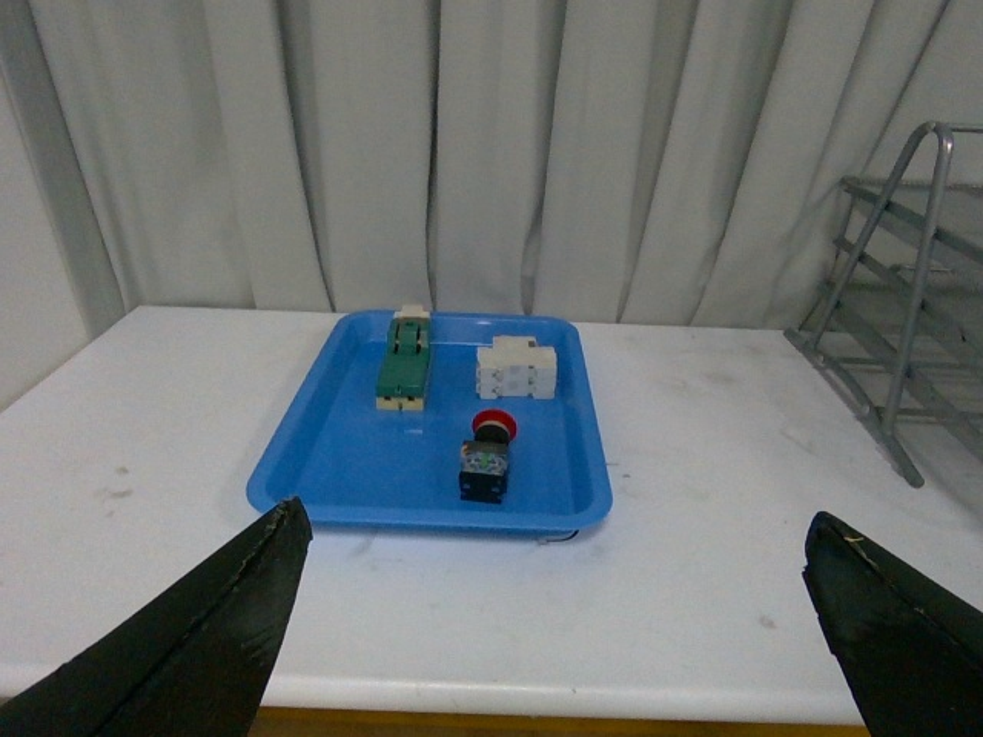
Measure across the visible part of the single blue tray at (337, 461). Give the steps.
Actual span ≈ 26.1 cm
Edge pixels: (285, 414), (598, 429)
Span in pixels = √((598 - 285)² + (429 - 414)²) = 313 px
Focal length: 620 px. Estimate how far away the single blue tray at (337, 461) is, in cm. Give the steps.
Depth = focal length · actual span / span in pixels = 620 · 26.1 / 313 = 51.7 cm
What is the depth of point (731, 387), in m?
0.628
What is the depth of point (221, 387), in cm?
60.2
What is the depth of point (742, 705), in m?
0.345
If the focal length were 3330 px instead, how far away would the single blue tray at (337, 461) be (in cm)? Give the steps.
Depth = focal length · actual span / span in pixels = 3330 · 26.1 / 313 = 277.7 cm
